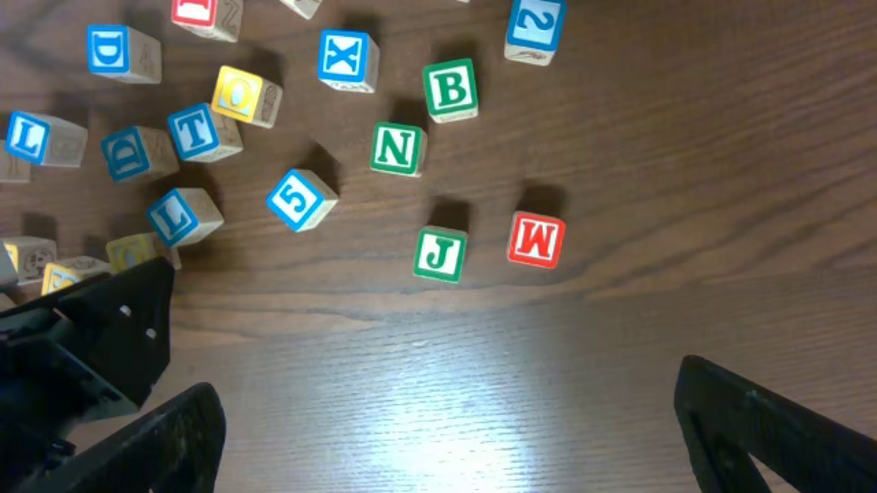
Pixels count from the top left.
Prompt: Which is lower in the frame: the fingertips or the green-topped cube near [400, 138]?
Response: The fingertips

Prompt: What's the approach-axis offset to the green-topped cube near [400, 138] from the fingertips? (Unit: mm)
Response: Around 204 mm

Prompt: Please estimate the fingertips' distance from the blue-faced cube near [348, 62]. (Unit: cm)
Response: Around 23.5 cm

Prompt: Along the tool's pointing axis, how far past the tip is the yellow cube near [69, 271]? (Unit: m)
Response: Around 0.202 m

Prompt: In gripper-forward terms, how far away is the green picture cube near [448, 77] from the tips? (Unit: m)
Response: Around 0.212 m

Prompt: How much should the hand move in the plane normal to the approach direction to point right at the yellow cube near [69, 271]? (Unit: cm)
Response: Left 26.0 cm; down 7.6 cm

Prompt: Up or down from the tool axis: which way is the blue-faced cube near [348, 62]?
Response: Up

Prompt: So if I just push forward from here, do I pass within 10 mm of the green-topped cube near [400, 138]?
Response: No

